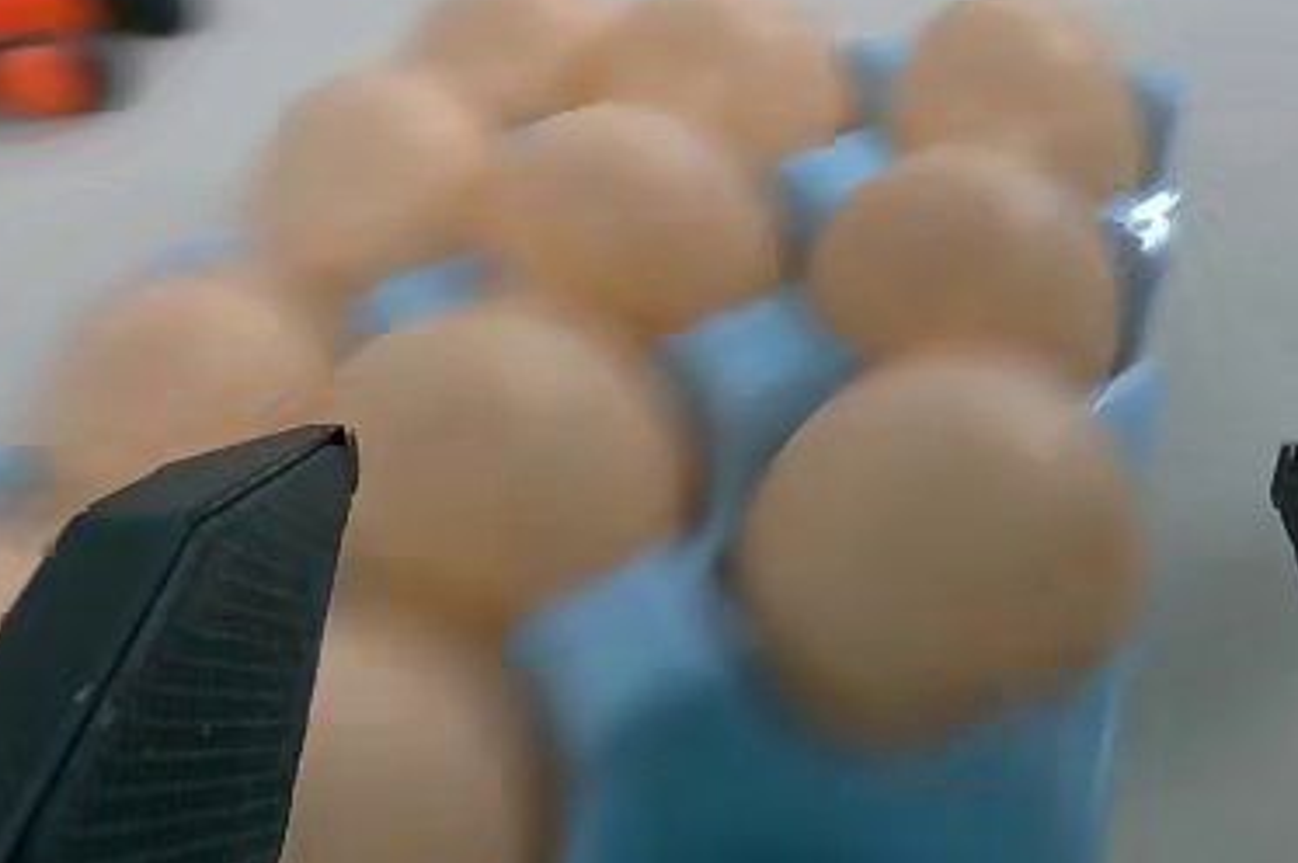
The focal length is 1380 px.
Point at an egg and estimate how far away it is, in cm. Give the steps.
Location: (958, 248)
Edges: (821, 237), (1113, 278)
Apparent span = √((1113 − 821)² + (278 − 237)²) = 295 px
Actual span ≈ 3.9 cm
Distance = focal length × actual span / apparent span = 1380 × 3.9 / 295 = 18.2 cm
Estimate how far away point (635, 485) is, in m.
0.149
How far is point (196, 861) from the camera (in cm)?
7.3
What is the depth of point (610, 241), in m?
0.185
